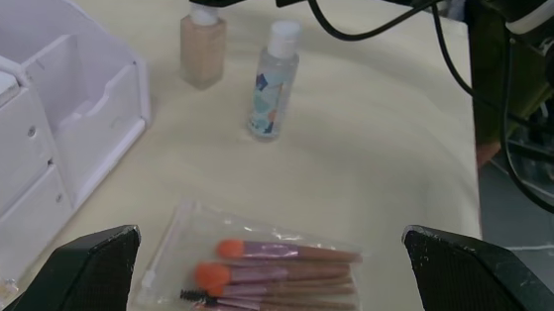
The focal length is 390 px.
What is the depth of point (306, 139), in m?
0.38
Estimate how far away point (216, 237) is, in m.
0.30
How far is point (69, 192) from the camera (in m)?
0.26
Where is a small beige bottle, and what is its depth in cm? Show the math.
Location: (202, 30)
Endpoints: (203, 6), (203, 88)
Span in pixels = 88 - 6 = 82 px
Real span ≈ 8.2 cm
Distance from the camera = focal length × real span / span in pixels = 390 × 8.2 / 82 = 39.0 cm
